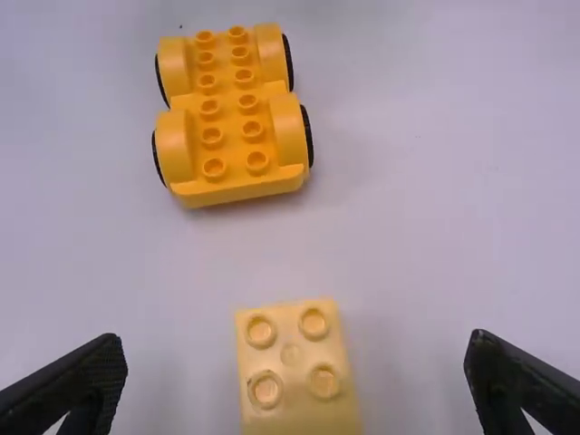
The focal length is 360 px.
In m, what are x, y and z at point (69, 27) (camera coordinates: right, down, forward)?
(-0.136, -0.119, 0.216)

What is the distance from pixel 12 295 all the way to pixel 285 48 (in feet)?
0.49

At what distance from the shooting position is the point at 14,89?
0.624ft

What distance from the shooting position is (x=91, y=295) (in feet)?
0.43

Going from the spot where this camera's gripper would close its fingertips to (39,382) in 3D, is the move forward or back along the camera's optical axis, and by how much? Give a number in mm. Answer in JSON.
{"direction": "back", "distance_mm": 28}

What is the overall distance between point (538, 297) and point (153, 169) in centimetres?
16.3

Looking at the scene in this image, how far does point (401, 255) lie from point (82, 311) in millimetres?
120

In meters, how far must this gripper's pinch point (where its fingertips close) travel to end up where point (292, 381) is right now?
0.009

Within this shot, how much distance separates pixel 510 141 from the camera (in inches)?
6.32

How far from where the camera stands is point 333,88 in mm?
181

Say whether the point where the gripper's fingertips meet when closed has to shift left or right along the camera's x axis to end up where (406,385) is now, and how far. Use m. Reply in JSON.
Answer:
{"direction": "right", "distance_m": 0.037}

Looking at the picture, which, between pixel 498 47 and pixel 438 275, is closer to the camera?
pixel 438 275

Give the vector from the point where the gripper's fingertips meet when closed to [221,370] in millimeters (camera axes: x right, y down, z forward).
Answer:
(-24, 15, 23)

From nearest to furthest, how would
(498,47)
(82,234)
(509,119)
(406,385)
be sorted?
1. (406,385)
2. (82,234)
3. (509,119)
4. (498,47)

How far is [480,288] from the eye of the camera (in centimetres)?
12.9

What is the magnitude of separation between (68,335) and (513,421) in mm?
138

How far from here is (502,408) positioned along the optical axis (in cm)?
8.1

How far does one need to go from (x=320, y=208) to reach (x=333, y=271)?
0.03 metres

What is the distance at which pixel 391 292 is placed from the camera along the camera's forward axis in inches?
5.08

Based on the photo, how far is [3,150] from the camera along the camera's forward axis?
16.9 centimetres

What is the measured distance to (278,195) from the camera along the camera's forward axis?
151mm

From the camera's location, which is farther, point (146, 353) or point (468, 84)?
point (468, 84)

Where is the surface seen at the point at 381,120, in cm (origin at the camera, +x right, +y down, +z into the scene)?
(4.3, -4.8, 16.9)

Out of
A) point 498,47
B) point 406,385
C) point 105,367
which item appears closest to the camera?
point 105,367

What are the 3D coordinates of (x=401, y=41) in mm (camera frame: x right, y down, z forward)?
(62, -101, 197)

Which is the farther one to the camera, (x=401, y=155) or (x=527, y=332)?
(x=401, y=155)

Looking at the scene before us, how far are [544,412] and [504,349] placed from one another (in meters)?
0.01
